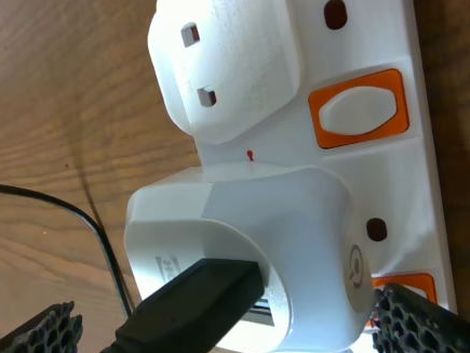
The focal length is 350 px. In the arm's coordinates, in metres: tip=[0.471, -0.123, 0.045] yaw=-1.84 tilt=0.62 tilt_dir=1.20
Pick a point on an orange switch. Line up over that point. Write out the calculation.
Orange switch: pixel (384, 81)
Spot straight below the gripper: (296, 238)
Error right in the picture ~ 0.027 m
Error up in the picture ~ 0.061 m
Picture right, in the arm's axes = (cos(yaw), sin(yaw)) = (cos(-1.84), sin(-1.84)) = (-0.266, -0.964)
Picture up, in the arm's axes = (-sin(yaw), cos(yaw)) = (0.964, -0.266)
Move = error right * picture right + error up * picture up = 0.027 * (-0.266, -0.964) + 0.061 * (0.964, -0.266) = (0.052, -0.042) m
Target = tip + move = (0.471, -0.123) + (0.052, -0.042) = (0.523, -0.165) m
Distance to move = sqrt(0.052**2 + (-0.042)**2) = 0.067 m
Lined up before the move (within 0.02 m)? 0.067 >= 0.02, so no
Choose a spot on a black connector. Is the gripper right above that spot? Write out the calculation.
Black connector: pixel (183, 319)
Spot straight below the gripper: (296, 238)
Error right in the picture ~ 0.013 m (measured parallel to the ground, though from here the point appears left of the landing spot)
Error up in the picture ~ 0.025 m (measured parallel to the ground, though from here the point appears below the landing spot)
Picture right, in the arm's axes = (cos(yaw), sin(yaw)) = (cos(-1.84), sin(-1.84)) = (-0.266, -0.964)
Picture up, in the arm's axes = (-sin(yaw), cos(yaw)) = (0.964, -0.266)
Move = error right * picture right + error up * picture up = 0.013 * (-0.266, -0.964) + 0.025 * (0.964, -0.266) = (0.021, -0.019) m
Target = tip + move = (0.471, -0.123) + (0.021, -0.019) = (0.492, -0.142) m
Distance to move = sqrt(0.021**2 + (-0.019)**2) = 0.028 m
Lined up (within 0.02 m)? 0.028 >= 0.02, so no
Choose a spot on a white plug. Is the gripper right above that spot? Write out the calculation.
White plug: pixel (223, 47)
Spot straight below the gripper: (296, 238)
Error right in the picture ~ -0.015 m
Error up in the picture ~ 0.070 m
Picture right, in the arm's axes = (cos(yaw), sin(yaw)) = (cos(-1.84), sin(-1.84)) = (-0.266, -0.964)
Picture up, in the arm's axes = (-sin(yaw), cos(yaw)) = (0.964, -0.266)
Move = error right * picture right + error up * picture up = -0.015 * (-0.266, -0.964) + 0.070 * (0.964, -0.266) = (0.071, -0.004) m
Target = tip + move = (0.471, -0.123) + (0.071, -0.004) = (0.542, -0.127) m
Distance to move = sqrt(0.071**2 + (-0.004)**2) = 0.071 m
Lined up (within 0.02 m)? 0.071 >= 0.02, so no
